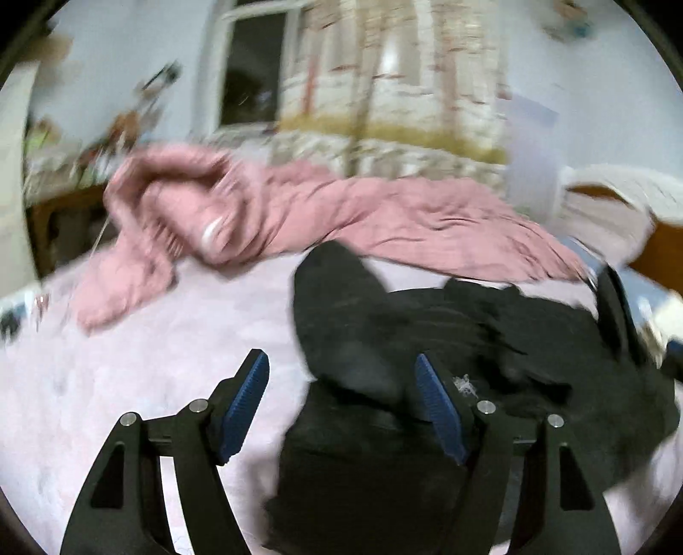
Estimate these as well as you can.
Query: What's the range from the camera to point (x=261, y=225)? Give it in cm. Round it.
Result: 53 centimetres.
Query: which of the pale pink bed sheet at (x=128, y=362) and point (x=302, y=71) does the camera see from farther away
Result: Point (x=302, y=71).
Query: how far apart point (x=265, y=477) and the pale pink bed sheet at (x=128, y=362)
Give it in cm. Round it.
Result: 22 centimetres.
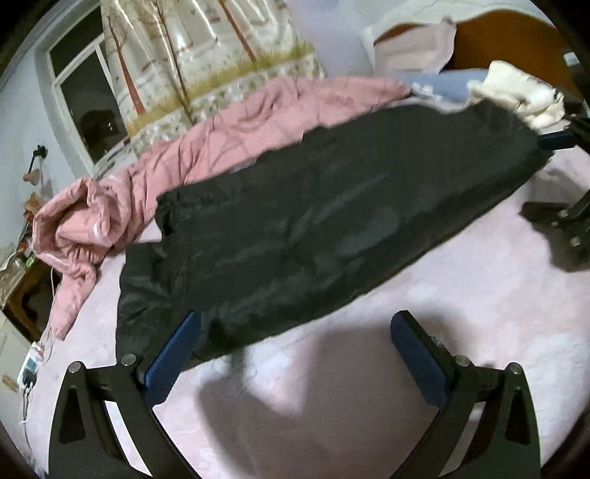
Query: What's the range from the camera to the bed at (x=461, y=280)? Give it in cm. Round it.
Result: 11 centimetres.
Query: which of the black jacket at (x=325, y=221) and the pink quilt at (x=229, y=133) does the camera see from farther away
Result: The pink quilt.
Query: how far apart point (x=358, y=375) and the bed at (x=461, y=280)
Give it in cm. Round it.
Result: 9 centimetres.
